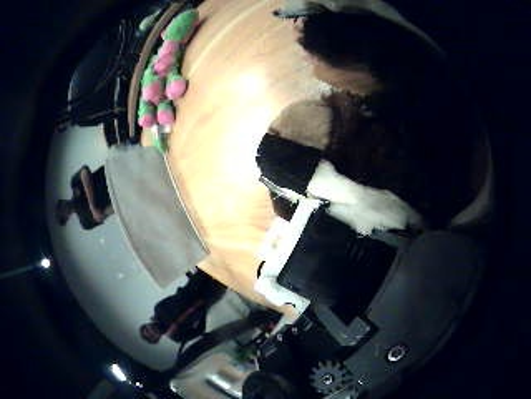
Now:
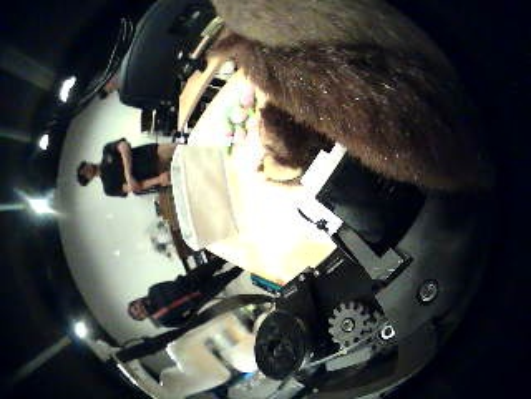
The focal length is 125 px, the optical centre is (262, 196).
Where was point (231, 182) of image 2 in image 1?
[179, 188]
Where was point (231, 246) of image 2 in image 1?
[209, 269]
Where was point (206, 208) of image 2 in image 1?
[153, 236]
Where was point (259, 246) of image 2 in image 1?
[237, 272]
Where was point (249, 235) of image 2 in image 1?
[221, 257]
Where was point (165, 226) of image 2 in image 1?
hidden
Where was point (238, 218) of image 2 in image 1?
[201, 236]
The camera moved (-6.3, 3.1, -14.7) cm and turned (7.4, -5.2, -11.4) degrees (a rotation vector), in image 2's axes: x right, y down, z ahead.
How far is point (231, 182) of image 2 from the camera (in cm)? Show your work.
In image 1: (179, 188)
Lens distortion: too large to triangulate
Depth ≈ 43.7 cm
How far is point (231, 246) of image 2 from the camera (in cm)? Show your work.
In image 1: (209, 269)
Lens distortion: too large to triangulate
Depth ≈ 51.8 cm
